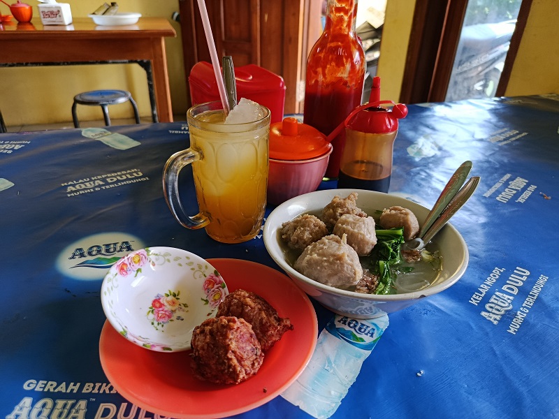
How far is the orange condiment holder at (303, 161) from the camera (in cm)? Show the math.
Endpoints: (289, 117), (289, 199)
Actual size ~ 10.2 cm
Size in the image = 199 - 117 = 82 px
Focal length ~ 390 px
Depth = focal length * actual size / size in the image = 390 * 10.2 / 82 = 48.5 cm
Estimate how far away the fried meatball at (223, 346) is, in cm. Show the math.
Endpoints: (190, 354), (263, 353)
Actual size ~ 4.6 cm
Size in the image = sqrt((263 - 190)**2 + (354 - 353)**2) = 73 px
Depth = focal length * actual size / size in the image = 390 * 4.6 / 73 = 24.6 cm
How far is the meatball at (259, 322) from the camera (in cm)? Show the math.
Endpoints: (225, 297), (280, 339)
Actual size ~ 4.9 cm
Size in the image = sqrt((280 - 225)**2 + (339 - 297)**2) = 69 px
Depth = focal length * actual size / size in the image = 390 * 4.9 / 69 = 27.7 cm
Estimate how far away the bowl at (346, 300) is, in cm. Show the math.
Endpoints: (266, 248), (468, 249)
Actual size ~ 17.4 cm
Size in the image = sqrt((468 - 266)**2 + (249 - 248)**2) = 202 px
Depth = focal length * actual size / size in the image = 390 * 17.4 / 202 = 33.6 cm
